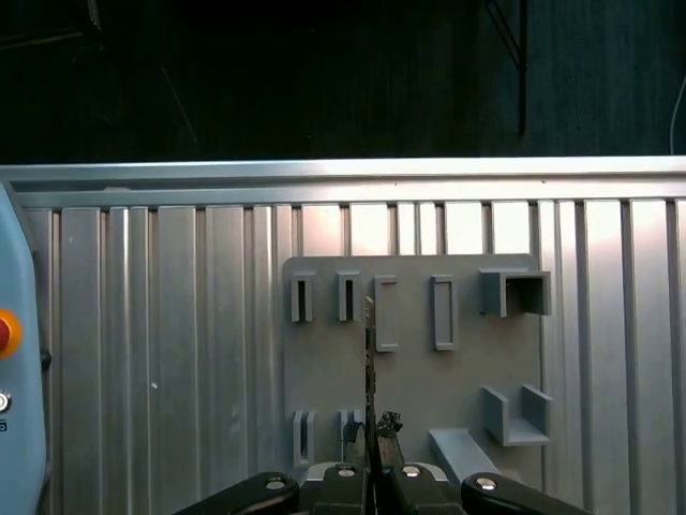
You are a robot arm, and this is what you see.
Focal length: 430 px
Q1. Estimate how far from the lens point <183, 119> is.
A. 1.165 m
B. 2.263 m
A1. A.

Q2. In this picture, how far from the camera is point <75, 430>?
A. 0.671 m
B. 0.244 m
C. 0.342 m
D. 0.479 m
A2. C.

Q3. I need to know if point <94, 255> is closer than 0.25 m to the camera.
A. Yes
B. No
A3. B.

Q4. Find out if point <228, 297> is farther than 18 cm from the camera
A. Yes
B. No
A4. A.

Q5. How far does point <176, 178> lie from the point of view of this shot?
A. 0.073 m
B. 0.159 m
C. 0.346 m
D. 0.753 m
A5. C.

